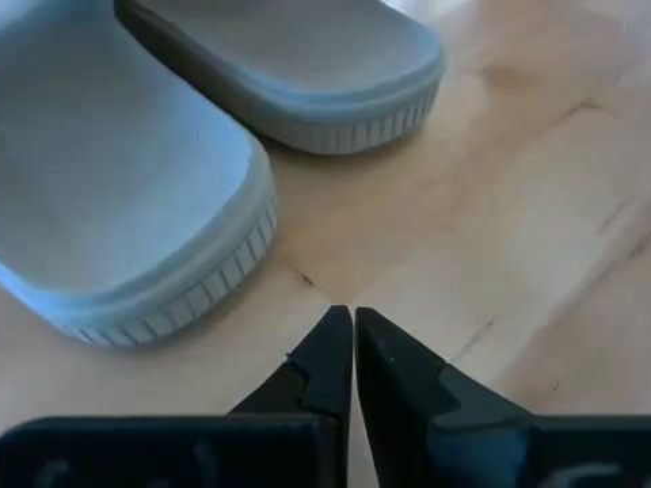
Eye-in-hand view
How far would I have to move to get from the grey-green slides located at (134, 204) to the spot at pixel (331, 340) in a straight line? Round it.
8 cm
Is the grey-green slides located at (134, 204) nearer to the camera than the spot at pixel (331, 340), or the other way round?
The spot at pixel (331, 340)
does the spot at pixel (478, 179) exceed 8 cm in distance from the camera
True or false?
True
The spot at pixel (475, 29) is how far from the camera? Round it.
24 cm
